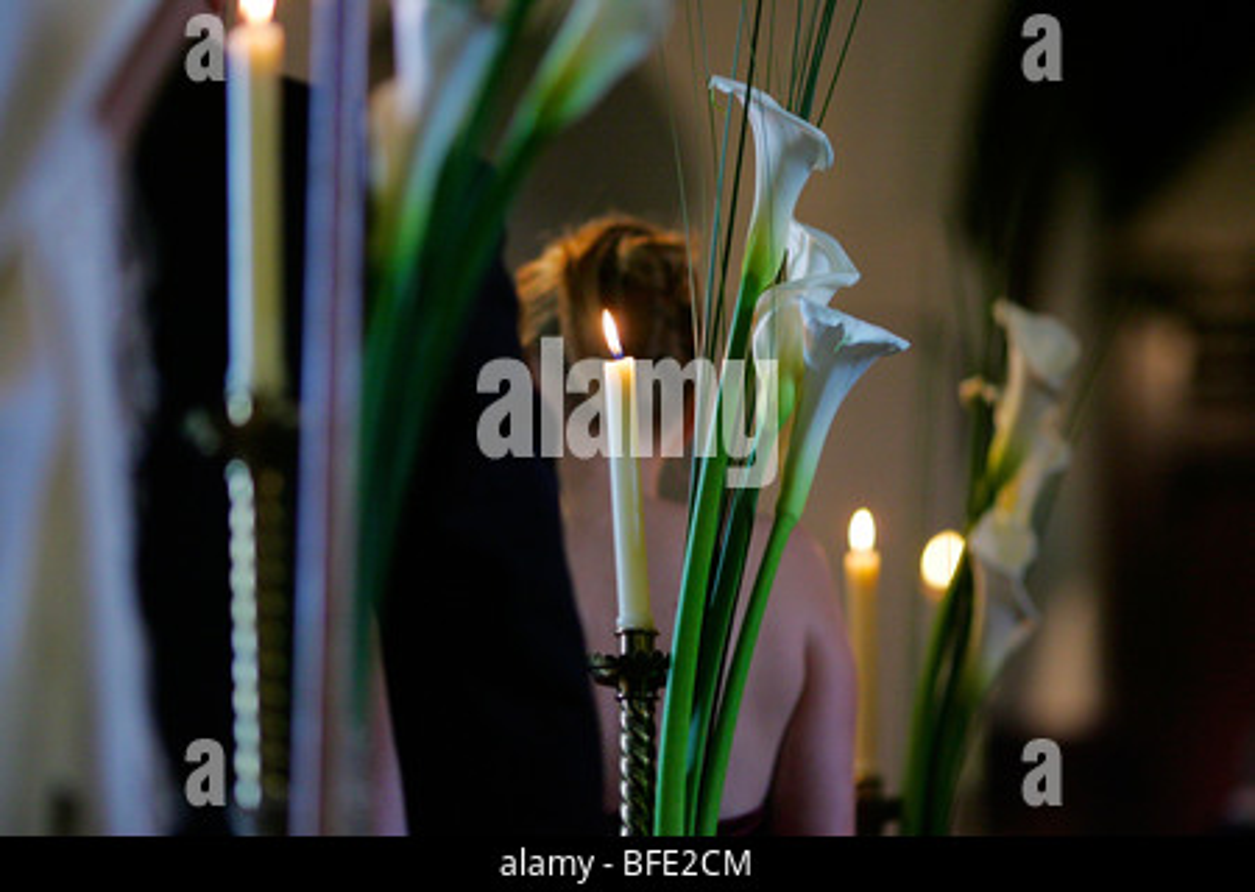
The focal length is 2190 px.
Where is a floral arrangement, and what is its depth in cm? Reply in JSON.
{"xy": [988, 558], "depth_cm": 181.5}
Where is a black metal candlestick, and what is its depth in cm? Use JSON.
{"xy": [260, 595], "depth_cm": 120.7}
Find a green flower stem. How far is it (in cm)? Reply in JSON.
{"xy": [701, 581], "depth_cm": 154.3}
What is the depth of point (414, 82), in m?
1.703
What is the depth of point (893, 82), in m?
1.820
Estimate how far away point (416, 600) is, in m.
1.692
